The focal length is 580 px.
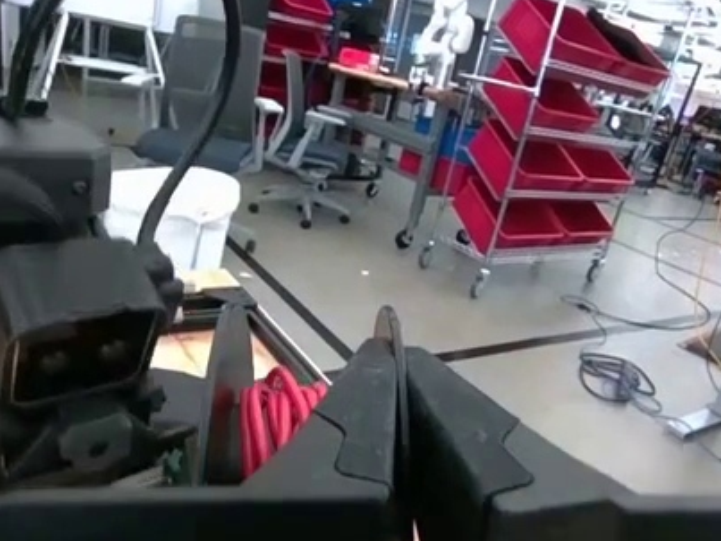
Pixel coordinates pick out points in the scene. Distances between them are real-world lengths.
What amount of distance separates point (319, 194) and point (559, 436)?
2228 mm

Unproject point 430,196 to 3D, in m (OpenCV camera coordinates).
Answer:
(0.475, -0.510, 3.999)

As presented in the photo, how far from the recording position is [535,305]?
3.232 meters

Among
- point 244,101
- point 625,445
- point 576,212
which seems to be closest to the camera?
point 625,445

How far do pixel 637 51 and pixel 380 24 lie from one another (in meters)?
2.017

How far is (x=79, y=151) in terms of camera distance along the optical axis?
22.5cm

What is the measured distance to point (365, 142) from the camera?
415.2 cm

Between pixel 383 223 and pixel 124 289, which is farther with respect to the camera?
pixel 383 223

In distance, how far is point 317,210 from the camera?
13.298 ft

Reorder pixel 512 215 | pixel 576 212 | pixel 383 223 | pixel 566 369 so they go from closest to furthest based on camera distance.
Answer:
1. pixel 566 369
2. pixel 512 215
3. pixel 576 212
4. pixel 383 223

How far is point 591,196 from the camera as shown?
136.13 inches

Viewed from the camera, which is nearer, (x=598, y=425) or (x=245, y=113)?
(x=598, y=425)

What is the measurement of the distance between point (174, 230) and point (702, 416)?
2.168 metres

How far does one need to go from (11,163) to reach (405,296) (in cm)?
279.1

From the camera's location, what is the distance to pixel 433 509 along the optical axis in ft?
0.257

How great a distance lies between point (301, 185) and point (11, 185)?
4.007 meters

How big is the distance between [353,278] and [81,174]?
2834 mm

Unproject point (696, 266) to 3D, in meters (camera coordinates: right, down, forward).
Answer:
(2.576, -0.035, 4.503)

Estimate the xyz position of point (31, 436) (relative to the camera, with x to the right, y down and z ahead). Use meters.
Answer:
(-0.117, 0.059, 0.202)

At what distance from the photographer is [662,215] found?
5.513m

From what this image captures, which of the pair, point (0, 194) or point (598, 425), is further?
point (598, 425)

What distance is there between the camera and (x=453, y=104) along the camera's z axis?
11.092ft

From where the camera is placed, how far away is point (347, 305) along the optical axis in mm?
2747
